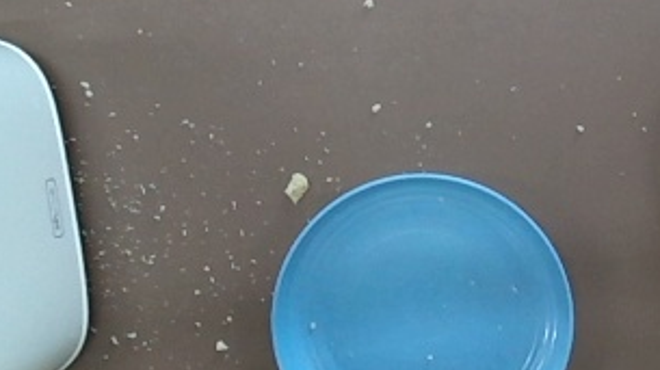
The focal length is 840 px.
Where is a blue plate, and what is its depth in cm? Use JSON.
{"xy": [425, 316], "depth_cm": 56.7}
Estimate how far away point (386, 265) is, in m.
0.563
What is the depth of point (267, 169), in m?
0.565
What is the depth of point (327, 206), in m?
0.542
